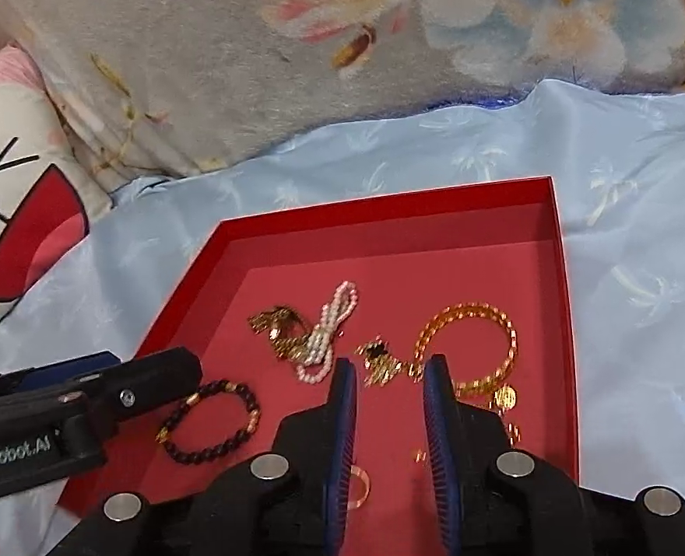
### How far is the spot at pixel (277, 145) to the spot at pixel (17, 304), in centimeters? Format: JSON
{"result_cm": 38.6}

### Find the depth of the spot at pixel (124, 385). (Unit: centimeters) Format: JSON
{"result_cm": 14.0}

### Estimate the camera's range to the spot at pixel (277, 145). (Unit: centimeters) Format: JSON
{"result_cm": 51.6}

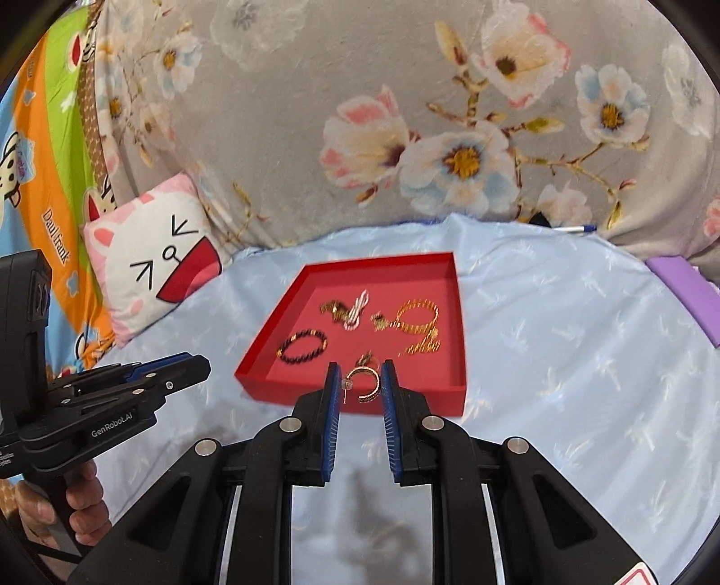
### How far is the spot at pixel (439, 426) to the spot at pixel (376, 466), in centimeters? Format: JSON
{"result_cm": 18.1}

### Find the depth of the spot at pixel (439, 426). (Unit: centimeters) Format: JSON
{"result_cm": 7.4}

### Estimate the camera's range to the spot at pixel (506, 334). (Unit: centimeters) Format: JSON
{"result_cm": 30.6}

